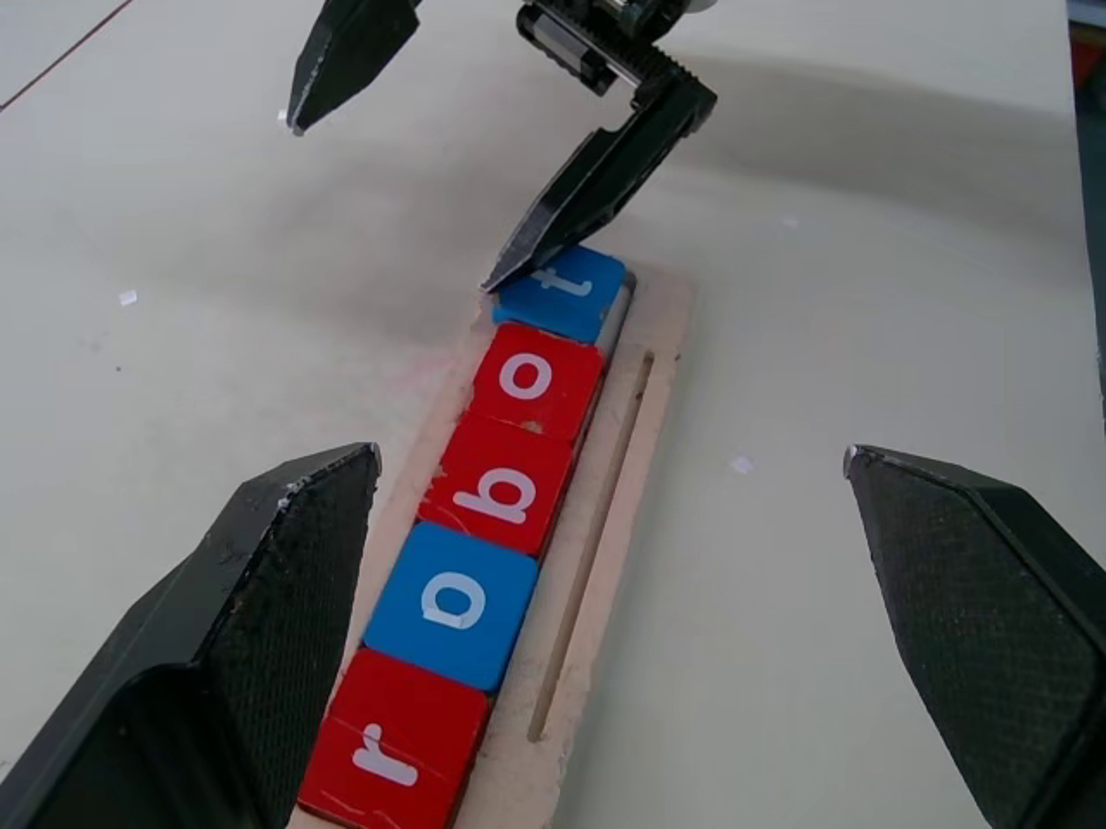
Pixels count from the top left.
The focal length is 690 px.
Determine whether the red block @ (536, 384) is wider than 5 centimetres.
No

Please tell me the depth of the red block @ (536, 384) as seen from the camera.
About 18.5 centimetres

